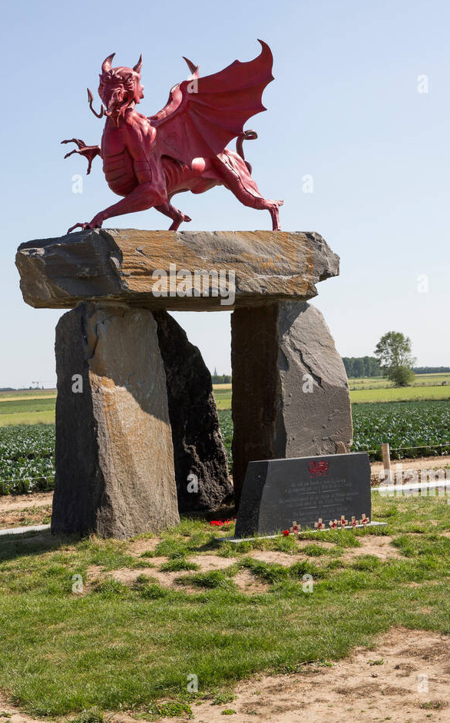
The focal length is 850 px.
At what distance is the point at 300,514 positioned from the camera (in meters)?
9.68

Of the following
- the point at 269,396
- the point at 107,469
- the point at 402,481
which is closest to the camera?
the point at 107,469

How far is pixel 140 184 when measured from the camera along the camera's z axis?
1001cm

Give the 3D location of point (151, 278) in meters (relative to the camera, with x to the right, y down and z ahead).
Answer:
(-0.82, -0.93, 9.51)

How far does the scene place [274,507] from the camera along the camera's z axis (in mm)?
9459

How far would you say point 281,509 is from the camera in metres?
9.51

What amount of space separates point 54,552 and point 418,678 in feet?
15.3

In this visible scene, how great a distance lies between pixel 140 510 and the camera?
32.0ft

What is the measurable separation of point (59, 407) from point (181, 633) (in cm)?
407

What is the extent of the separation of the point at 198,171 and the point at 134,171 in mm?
999

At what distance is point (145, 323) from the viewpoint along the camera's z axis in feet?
33.6

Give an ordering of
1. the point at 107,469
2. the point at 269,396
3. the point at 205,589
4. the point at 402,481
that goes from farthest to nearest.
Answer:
the point at 402,481 > the point at 269,396 > the point at 107,469 > the point at 205,589

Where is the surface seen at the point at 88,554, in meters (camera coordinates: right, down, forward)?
(-1.43, 2.02, 8.98)

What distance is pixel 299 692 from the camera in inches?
222

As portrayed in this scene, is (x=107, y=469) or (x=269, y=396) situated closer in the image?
(x=107, y=469)

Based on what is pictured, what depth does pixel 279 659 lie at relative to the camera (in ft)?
20.3

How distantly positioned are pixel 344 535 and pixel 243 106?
556 centimetres

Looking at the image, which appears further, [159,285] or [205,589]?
[159,285]

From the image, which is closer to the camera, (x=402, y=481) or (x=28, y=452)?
(x=402, y=481)

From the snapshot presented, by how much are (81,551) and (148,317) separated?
288 centimetres

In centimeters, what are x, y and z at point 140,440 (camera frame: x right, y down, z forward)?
(-97, 90, 978)

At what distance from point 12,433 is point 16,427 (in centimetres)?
869

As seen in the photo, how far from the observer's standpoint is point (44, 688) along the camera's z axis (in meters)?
5.77
